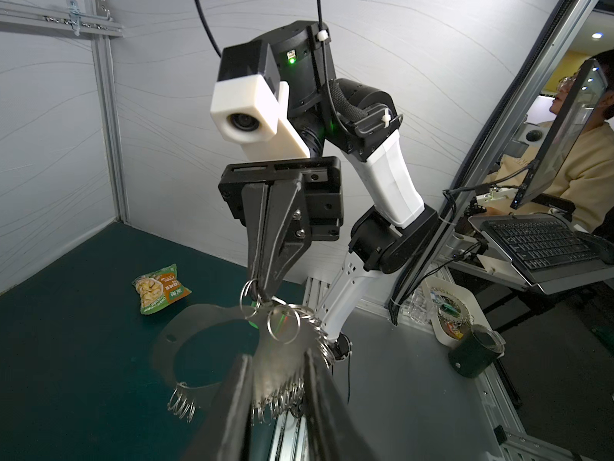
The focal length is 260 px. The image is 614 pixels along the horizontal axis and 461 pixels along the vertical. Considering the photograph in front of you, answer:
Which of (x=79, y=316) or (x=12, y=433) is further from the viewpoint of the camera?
(x=79, y=316)

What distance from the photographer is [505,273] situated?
1220 mm

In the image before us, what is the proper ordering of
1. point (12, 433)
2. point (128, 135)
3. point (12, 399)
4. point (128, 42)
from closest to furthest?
point (12, 433) < point (12, 399) < point (128, 42) < point (128, 135)

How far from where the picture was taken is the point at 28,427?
410 mm

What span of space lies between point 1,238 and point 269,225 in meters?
0.798

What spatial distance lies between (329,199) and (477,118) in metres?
0.582

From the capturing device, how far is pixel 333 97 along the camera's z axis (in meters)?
0.253

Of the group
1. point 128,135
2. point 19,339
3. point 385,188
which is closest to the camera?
point 385,188

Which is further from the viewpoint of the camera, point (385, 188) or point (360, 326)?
point (360, 326)

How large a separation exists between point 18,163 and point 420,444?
43.09 inches

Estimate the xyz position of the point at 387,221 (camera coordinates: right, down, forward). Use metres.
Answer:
(0.133, -0.016, 0.456)

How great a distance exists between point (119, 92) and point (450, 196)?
966mm

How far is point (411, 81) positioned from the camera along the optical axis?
1.960ft

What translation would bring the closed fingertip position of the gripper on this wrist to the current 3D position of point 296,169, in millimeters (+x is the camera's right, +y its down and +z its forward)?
(1, -94, 109)

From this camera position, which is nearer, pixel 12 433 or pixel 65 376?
pixel 12 433

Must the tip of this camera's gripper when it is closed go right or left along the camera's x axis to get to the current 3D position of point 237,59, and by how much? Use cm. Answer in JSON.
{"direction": "left", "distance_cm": 3.0}

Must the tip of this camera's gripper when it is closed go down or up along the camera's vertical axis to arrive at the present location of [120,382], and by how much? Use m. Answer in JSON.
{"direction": "down", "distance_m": 0.247}

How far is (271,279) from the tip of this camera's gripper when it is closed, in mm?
77

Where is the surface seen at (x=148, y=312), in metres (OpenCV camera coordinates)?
(-0.400, 0.194, 0.616)

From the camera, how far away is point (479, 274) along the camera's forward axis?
122.6 centimetres

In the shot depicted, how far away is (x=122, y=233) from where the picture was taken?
32.68 inches

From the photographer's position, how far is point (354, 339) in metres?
0.764

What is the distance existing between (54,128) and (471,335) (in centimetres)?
120.7

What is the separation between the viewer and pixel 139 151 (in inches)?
31.24

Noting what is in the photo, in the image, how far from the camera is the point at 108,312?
0.606 m

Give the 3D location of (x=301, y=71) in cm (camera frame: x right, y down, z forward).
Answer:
(-0.6, -13.2, 22.5)

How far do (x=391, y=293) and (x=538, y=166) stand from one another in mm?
508
